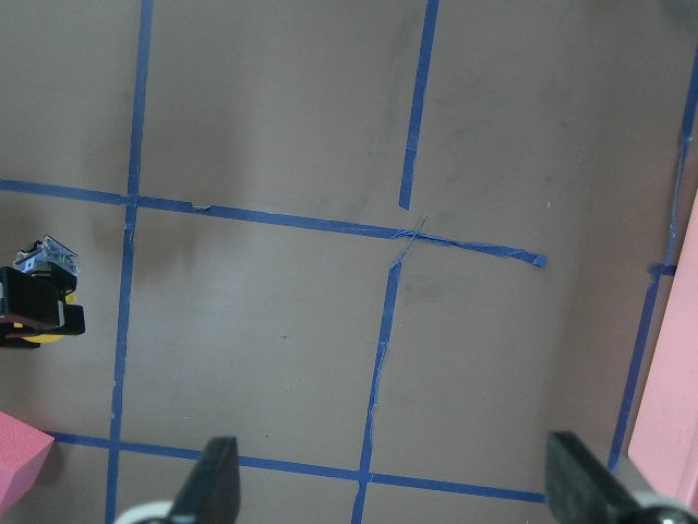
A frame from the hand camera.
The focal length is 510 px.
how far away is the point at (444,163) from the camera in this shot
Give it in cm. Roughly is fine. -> approx. 45 cm
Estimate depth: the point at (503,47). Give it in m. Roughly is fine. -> approx. 0.43 m
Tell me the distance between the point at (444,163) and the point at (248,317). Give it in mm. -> approx. 226 mm
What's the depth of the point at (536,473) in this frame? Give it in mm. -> approx. 488 mm
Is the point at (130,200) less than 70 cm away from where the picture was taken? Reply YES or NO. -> YES
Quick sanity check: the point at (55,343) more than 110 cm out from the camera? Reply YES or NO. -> NO
